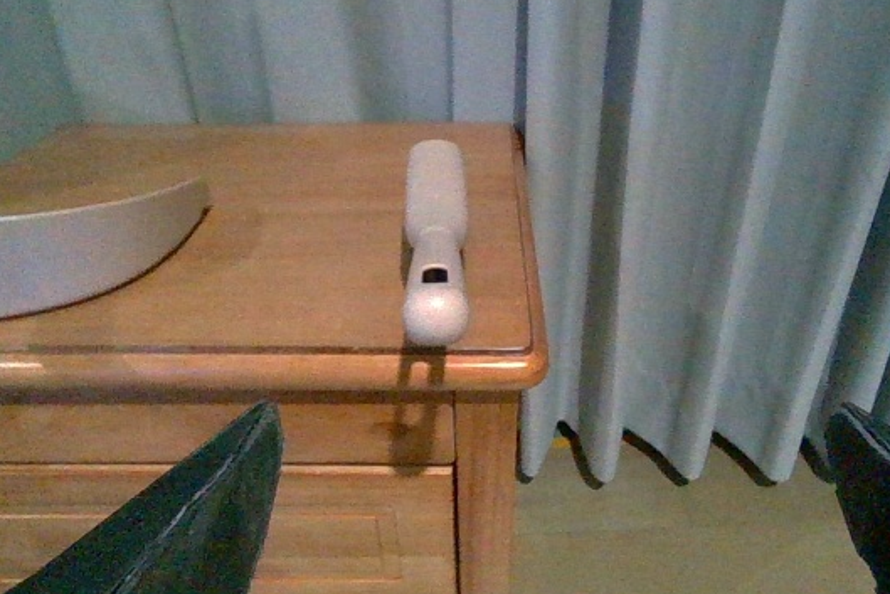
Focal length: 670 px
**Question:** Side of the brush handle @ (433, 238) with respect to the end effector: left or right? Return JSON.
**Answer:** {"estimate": "left"}

